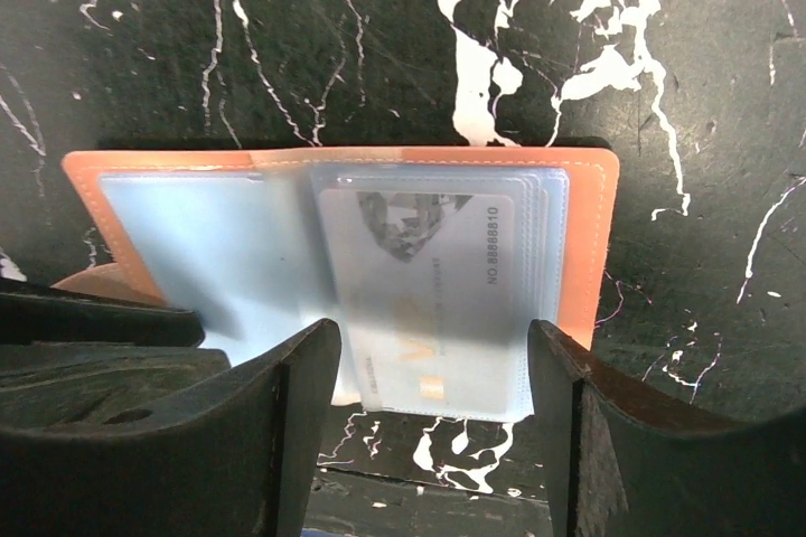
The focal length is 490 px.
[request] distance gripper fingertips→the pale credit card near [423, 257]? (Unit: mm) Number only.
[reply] 24
